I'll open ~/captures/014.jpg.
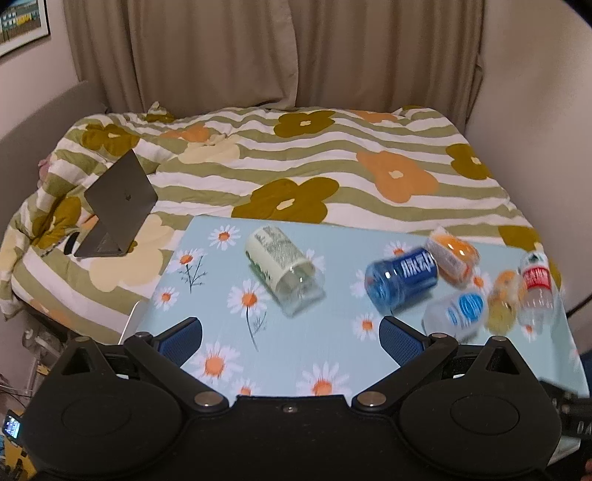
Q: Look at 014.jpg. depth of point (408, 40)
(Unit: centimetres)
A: 96.2 cm.
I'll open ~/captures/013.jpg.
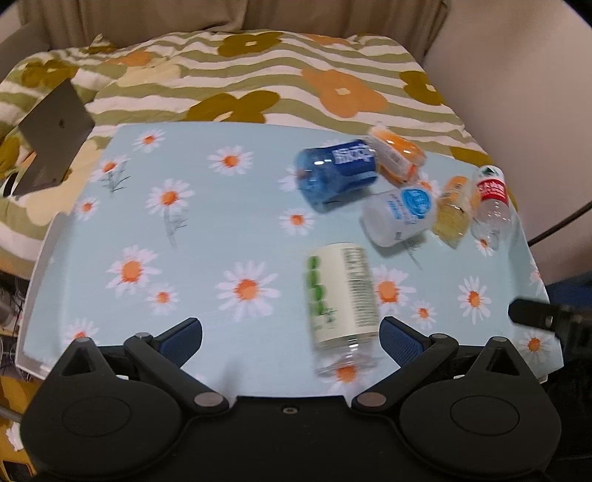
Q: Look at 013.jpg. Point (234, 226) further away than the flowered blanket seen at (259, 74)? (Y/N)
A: N.
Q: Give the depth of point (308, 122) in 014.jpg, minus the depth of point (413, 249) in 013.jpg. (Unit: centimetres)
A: 74.9 cm.
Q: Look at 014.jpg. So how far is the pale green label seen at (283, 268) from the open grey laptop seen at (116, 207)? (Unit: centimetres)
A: 57.9 cm.
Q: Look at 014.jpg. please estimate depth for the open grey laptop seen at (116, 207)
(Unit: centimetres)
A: 63.9 cm.
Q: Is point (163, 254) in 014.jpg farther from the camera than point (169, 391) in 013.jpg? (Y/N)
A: Y.
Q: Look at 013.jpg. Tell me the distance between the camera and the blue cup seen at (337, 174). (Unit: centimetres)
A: 28.6 cm.
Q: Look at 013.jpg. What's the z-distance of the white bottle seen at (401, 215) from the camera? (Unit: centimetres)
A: 26.8 cm.
